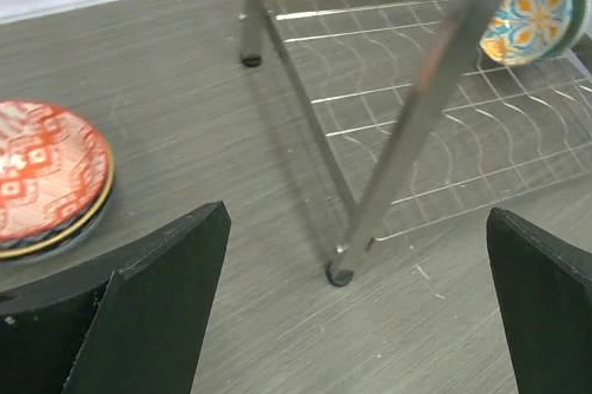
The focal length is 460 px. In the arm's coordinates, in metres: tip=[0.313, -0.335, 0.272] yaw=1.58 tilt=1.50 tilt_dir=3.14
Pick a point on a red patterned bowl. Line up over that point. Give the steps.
Red patterned bowl: pixel (50, 162)
Where the gripper would land: (288, 374)
Gap right in the image ≈ -0.207 m
Gap up in the image ≈ 0.138 m
Image right, in the arm's axes = (cos(yaw), sin(yaw)) = (cos(1.58), sin(1.58)) = (-0.009, 1.000)
Image up, in the arm's axes = (-sin(yaw), cos(yaw)) = (-1.000, -0.009)
Move = gap right * image right + gap up * image up = -0.207 * (-0.009, 1.000) + 0.138 * (-1.000, -0.009) = (-0.136, -0.208) m
New position = tip + move = (0.313, -0.335) + (-0.136, -0.208) = (0.177, -0.543) m
Length of the move = sqrt((-0.136)^2 + (-0.208)^2) = 0.249 m
Lined up already (within 0.02 m)? 0.249 >= 0.02, so no
